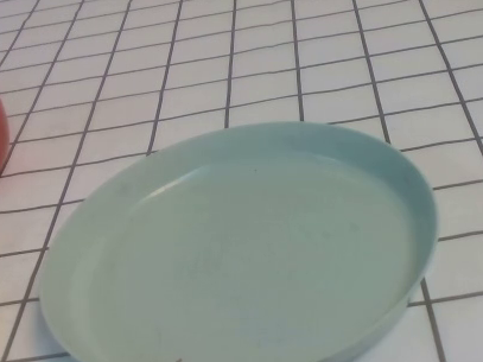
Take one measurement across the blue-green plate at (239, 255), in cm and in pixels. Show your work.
Actual span ≈ 19.6 cm
Edges: (41, 308), (437, 217)
Apparent span = sqrt((437 - 41)^2 + (308 - 217)^2) = 406 px
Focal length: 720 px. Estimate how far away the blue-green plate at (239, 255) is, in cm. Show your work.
Depth = focal length * actual span / apparent span = 720 * 19.6 / 406 = 34.8 cm
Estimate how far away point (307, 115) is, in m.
0.476
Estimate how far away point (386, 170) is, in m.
0.397
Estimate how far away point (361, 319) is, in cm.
32.8
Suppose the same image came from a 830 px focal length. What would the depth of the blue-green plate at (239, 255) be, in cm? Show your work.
Depth = focal length * actual span / apparent span = 830 * 19.6 / 406 = 40.1 cm
